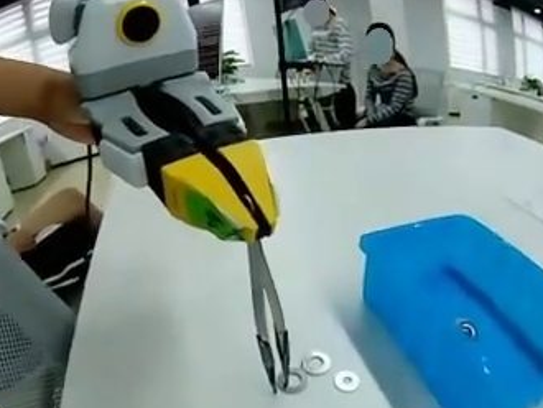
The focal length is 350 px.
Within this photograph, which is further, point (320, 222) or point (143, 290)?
point (320, 222)

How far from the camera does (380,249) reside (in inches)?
9.88

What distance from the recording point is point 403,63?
2.026 meters

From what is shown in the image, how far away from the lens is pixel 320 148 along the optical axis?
0.675 meters

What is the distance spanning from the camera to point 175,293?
276mm

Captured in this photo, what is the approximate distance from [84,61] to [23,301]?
7.53 inches

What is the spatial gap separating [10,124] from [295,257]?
4.846 metres

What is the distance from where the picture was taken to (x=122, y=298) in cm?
27.0

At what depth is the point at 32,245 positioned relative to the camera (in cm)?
71.3

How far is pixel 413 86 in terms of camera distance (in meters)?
2.028

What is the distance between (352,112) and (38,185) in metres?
3.403

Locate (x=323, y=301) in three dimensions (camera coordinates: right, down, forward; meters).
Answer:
(0.041, 0.074, 0.259)

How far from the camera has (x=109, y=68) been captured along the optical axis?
171 mm

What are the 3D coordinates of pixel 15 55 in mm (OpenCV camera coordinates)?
(-3157, -2177, 3382)

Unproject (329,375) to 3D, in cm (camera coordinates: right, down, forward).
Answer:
(3.9, 10.2, 19.3)

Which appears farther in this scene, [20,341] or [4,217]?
[4,217]

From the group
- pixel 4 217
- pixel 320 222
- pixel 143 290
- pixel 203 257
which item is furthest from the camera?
pixel 4 217

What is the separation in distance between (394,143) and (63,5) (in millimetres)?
661

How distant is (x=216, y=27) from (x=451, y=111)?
3283 millimetres

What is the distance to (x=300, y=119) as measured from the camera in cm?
239.9

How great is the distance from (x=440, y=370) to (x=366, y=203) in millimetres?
278

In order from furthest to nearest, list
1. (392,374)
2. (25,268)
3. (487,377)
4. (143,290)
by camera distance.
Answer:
(143,290), (25,268), (392,374), (487,377)
